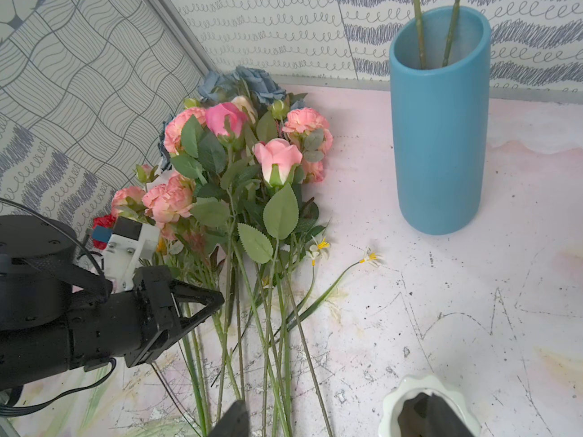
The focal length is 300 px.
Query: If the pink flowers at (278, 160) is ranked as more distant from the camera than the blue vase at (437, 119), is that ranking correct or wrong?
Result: correct
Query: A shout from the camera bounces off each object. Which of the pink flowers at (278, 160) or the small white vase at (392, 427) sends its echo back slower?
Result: the pink flowers
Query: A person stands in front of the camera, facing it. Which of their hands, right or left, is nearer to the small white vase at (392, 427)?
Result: left
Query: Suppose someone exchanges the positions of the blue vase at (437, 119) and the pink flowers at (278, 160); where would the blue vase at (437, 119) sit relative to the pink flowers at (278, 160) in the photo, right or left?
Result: left
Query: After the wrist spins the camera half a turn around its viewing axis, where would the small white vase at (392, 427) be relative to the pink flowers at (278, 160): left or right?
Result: left
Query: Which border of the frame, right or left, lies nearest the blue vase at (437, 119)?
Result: right
